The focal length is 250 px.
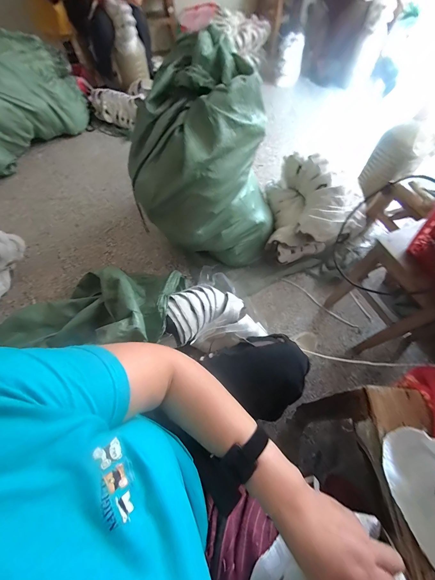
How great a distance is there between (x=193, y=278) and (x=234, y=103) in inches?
24.68

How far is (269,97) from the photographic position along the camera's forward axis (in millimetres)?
1702

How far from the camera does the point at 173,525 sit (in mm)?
220

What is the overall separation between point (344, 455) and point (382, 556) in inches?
14.63

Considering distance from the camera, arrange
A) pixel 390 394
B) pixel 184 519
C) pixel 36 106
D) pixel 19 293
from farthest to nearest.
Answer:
pixel 36 106, pixel 19 293, pixel 390 394, pixel 184 519

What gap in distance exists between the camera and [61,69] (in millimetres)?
1443

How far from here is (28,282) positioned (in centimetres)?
108.9

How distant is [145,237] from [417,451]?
1.163 m

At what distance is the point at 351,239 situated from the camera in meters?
1.148

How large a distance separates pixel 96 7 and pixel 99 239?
4.748 feet

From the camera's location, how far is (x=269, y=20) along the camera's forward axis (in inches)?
79.52

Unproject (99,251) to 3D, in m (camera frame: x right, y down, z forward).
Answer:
(-0.543, -0.180, 1.156)

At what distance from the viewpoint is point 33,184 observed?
1409 mm

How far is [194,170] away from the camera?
0.725m

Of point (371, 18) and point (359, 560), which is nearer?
point (359, 560)

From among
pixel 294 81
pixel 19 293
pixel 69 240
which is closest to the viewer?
pixel 19 293

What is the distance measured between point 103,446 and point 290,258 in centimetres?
95.1

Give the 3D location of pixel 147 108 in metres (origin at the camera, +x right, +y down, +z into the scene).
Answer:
(-0.212, -0.548, 0.757)

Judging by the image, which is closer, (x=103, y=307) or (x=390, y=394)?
(x=390, y=394)

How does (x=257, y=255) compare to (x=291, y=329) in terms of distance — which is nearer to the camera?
(x=291, y=329)

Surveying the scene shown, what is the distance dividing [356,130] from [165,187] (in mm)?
2168

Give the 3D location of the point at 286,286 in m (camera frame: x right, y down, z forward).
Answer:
(0.288, -0.017, 1.040)

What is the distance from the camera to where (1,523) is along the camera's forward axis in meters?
0.141
